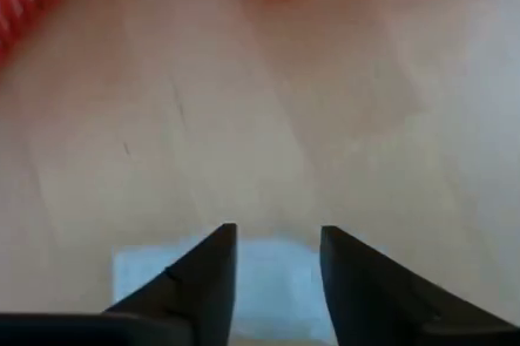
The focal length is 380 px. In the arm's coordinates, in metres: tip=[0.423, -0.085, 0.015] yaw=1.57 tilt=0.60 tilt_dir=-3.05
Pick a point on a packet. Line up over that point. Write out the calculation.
Packet: pixel (274, 292)
Spot straight below the gripper: (272, 249)
Offset right in the image: about 0.001 m
Offset up in the image: about -0.015 m
Image right, in the arm's axes = (cos(yaw), sin(yaw)) = (cos(1.57), sin(1.57)) = (0.001, 1.000)
Image up, in the arm's axes = (-sin(yaw), cos(yaw)) = (-1.000, 0.001)
Move = offset right * image right + offset up * image up = 0.001 * (0.001, 1.000) + (-0.015) * (-1.000, 0.001) = (0.015, 0.001) m
Target = tip + move = (0.423, -0.085) + (0.015, 0.001) = (0.438, -0.084) m
Length of the move = sqrt(0.015^2 + 0.001^2) = 0.015 m
Lined up to begin with (within 0.02 m)? 0.015 < 0.02, so yes
